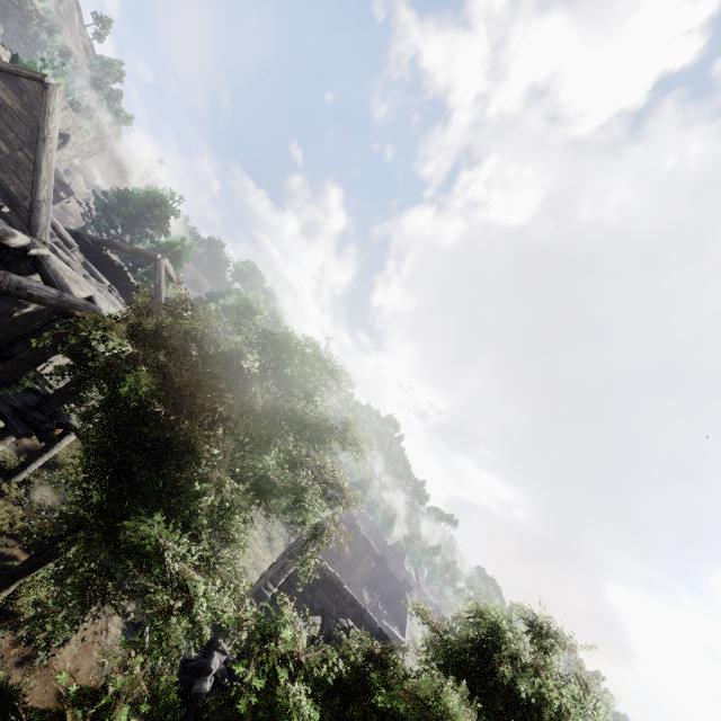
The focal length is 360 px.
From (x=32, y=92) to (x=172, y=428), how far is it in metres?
11.4

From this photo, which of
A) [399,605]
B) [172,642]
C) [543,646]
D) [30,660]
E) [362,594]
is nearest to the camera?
[172,642]

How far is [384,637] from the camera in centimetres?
1580

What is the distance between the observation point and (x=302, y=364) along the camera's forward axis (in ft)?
29.2

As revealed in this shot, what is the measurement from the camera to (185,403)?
318 inches

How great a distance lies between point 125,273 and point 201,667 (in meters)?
20.1

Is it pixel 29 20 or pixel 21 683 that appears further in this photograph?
pixel 29 20

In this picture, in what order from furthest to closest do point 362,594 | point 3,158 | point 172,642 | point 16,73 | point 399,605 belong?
point 399,605 → point 362,594 → point 16,73 → point 3,158 → point 172,642

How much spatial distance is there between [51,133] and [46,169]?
1235mm

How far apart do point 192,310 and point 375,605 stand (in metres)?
46.3

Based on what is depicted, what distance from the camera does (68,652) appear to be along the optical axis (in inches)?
341

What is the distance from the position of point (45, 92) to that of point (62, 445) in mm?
10679

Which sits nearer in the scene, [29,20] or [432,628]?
[432,628]

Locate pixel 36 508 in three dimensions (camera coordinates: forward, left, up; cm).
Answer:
(1102, 990, -453)

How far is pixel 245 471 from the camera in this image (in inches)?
304

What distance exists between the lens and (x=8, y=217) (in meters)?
9.10

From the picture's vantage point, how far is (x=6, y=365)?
26.9 ft

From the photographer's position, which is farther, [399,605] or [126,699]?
[399,605]

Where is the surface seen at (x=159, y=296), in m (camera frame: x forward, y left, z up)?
(18.59, 10.37, 3.28)

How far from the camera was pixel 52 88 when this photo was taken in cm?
1048

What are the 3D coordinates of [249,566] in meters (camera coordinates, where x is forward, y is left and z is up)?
(21.23, 6.54, -12.11)

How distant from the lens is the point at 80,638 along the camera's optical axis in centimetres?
887

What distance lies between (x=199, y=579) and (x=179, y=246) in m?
29.4
